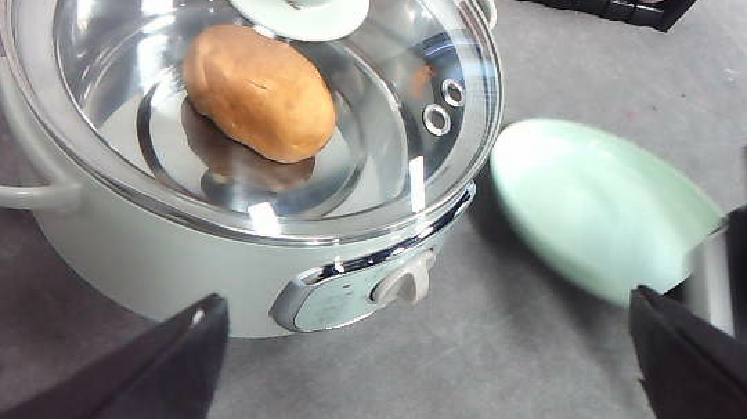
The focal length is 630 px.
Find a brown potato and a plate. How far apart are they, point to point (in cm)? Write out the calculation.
Brown potato: pixel (264, 94), depth ≈ 34.1 cm
Plate: pixel (606, 212), depth ≈ 53.2 cm
Gap across the image ≈ 25.0 cm
Depth gap = 53.2 - 34.1 = 19.1 cm
Straight-line distance = sqrt(gap across the image^2 + depth gap^2) = sqrt(25.0^2 + 19.1^2) = 31.5 cm
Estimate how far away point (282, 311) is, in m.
0.301
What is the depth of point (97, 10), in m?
0.331
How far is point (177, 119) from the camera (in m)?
0.374
